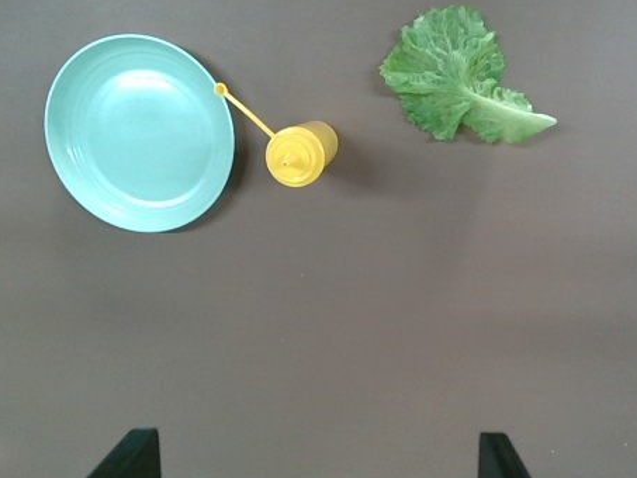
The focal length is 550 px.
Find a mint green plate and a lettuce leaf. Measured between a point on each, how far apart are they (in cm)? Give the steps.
Mint green plate: at (139, 139), depth ≈ 57.4 cm
Lettuce leaf: at (446, 65), depth ≈ 52.7 cm
Gap in the image plane ≈ 32.3 cm
Depth gap = 57.4 - 52.7 = 4.7 cm
Total distance = √(gap in the image plane² + depth gap²) = √(32.3² + 4.7²) = 32.6 cm
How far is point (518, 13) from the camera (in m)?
0.53
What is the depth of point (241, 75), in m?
0.56
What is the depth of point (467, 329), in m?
0.61
